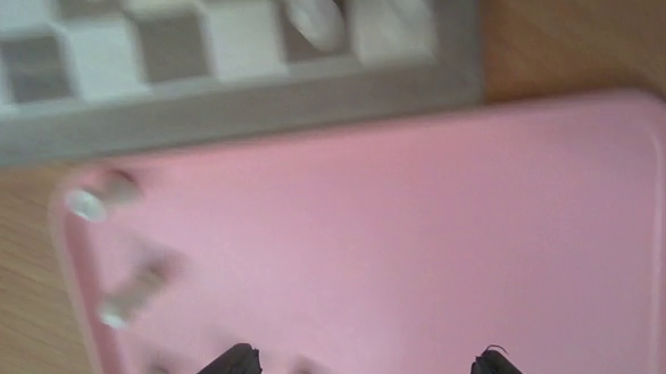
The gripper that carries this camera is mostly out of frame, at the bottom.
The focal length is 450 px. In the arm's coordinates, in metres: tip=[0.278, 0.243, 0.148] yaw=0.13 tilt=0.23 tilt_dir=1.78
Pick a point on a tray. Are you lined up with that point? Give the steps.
Tray: at (375, 252)
Spot straight below the gripper: (376, 225)
Offset right in the picture ~ 0.000 m
Offset up in the picture ~ -0.014 m
Picture right, in the arm's axes = (cos(yaw), sin(yaw)) = (cos(0.13), sin(0.13)) = (0.992, 0.130)
Picture up, in the arm's axes = (-sin(yaw), cos(yaw)) = (-0.130, 0.992)
Move = offset right * picture right + offset up * picture up = 0.000 * (0.992, 0.130) + (-0.014) * (-0.130, 0.992) = (0.002, -0.014) m
Target = tip + move = (0.278, 0.243) + (0.002, -0.014) = (0.280, 0.229) m
Distance to move = sqrt(0.002**2 + (-0.014)**2) = 0.014 m
Lined up (within 0.02 m)? 0.014 < 0.02, so yes
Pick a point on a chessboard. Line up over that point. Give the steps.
Chessboard: at (130, 71)
Spot straight below the gripper: (376, 225)
Offset right in the picture ~ -0.105 m
Offset up in the picture ~ 0.073 m
Picture right, in the arm's axes = (cos(yaw), sin(yaw)) = (cos(0.13), sin(0.13)) = (0.992, 0.130)
Picture up, in the arm's axes = (-sin(yaw), cos(yaw)) = (-0.130, 0.992)
Move = offset right * picture right + offset up * picture up = -0.105 * (0.992, 0.130) + 0.073 * (-0.130, 0.992) = (-0.114, 0.059) m
Target = tip + move = (0.278, 0.243) + (-0.114, 0.059) = (0.164, 0.302) m
Distance to move = sqrt((-0.114)**2 + 0.059**2) = 0.128 m
Lined up already (within 0.02 m)? 0.128 >= 0.02, so no
